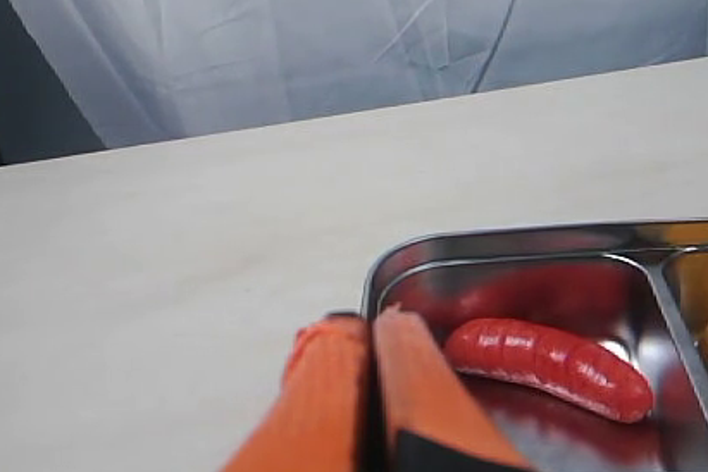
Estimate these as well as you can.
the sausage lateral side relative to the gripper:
Right.
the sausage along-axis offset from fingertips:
22.4 centimeters.
